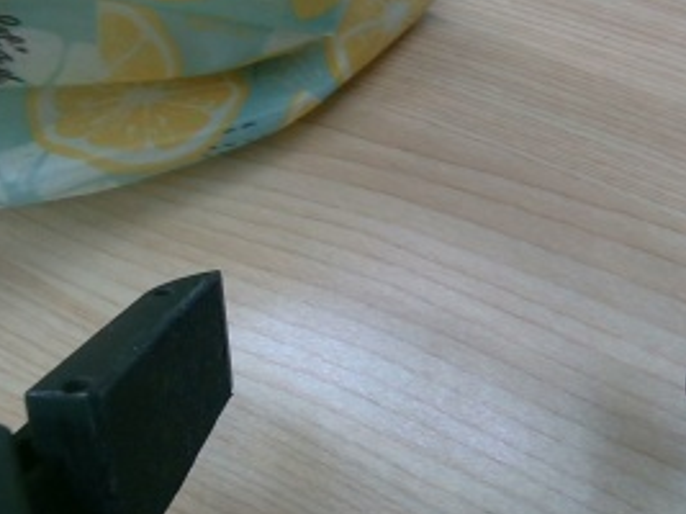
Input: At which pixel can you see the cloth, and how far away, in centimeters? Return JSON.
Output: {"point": [98, 70], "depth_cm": 12.6}
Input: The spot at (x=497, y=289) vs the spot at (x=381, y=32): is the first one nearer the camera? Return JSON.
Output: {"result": true}
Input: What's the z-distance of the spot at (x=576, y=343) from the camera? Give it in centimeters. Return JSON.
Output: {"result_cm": 12.0}
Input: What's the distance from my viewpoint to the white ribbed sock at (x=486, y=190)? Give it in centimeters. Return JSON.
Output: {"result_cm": null}
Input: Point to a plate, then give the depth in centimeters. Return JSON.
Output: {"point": null, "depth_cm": null}
